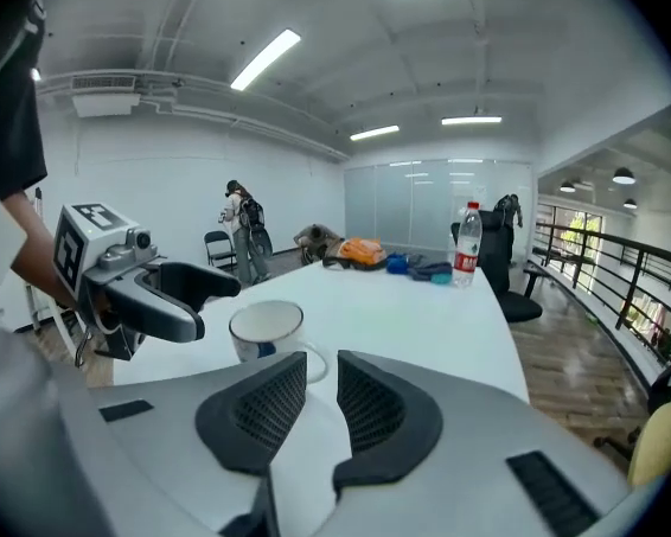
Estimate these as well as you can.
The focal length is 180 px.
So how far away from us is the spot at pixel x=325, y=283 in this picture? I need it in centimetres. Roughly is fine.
54 cm
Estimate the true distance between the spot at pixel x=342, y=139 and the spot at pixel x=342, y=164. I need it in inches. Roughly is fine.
33 in
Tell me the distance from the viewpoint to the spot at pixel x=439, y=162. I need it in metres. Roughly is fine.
4.09 m
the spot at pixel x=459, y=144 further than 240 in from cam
No
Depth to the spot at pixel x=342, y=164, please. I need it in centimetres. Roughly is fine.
568 cm
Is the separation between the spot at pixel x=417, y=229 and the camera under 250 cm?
No
